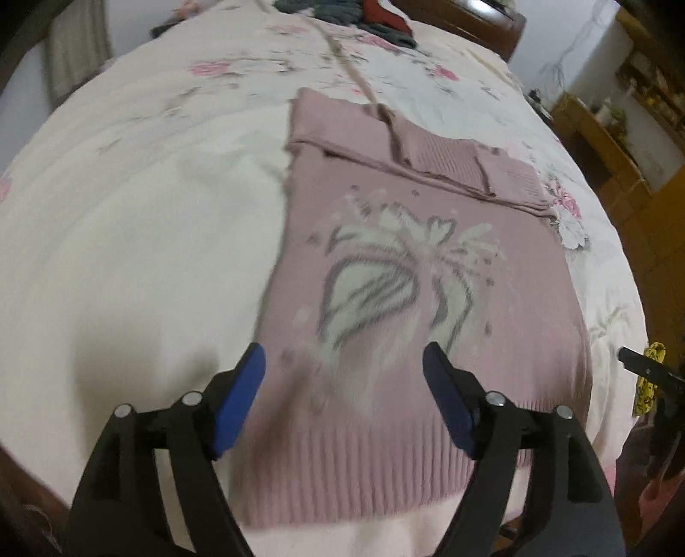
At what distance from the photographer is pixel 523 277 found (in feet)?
0.935

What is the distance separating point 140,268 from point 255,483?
189 mm

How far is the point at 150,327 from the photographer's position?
15.8 cm

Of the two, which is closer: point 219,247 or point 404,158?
point 219,247

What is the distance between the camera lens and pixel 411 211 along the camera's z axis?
0.289m

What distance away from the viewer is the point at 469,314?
237mm

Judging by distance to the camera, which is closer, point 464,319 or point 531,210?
point 464,319

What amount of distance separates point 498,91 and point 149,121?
1168 millimetres

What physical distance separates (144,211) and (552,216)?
0.612 metres

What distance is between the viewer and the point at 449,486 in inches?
6.46

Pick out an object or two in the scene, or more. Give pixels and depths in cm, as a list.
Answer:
- dusty-pink knitted sweater (410, 274): 24.1 cm
- cream floral bedspread (128, 214): 18.8 cm

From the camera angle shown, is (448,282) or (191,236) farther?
(448,282)

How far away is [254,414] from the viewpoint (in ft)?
0.511

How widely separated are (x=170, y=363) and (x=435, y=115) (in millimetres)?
607

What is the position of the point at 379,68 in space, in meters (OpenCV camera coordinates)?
(0.093, -0.571, 0.528)

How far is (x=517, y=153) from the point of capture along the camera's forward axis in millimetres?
475

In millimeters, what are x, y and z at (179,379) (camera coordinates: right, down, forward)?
(-116, 69, 151)

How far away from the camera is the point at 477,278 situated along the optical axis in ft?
0.862
